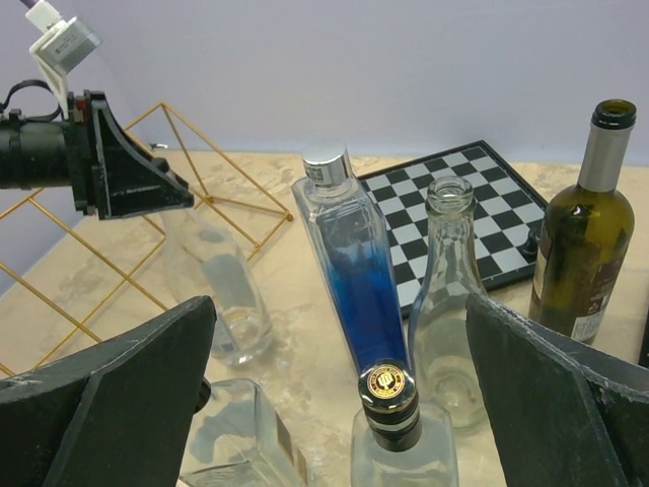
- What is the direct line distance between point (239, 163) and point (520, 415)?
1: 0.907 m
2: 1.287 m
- 1: 0.907 m
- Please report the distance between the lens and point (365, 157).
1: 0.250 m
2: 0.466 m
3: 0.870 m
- 3: 0.870 m
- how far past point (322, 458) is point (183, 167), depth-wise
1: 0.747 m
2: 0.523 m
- 2: 0.523 m
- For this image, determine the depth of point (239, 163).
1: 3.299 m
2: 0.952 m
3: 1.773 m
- 2: 0.952 m
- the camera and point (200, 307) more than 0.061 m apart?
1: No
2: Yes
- 2: Yes
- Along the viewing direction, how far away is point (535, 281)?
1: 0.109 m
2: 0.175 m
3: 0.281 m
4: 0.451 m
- 4: 0.451 m
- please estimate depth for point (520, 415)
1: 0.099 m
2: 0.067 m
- 1: 0.099 m
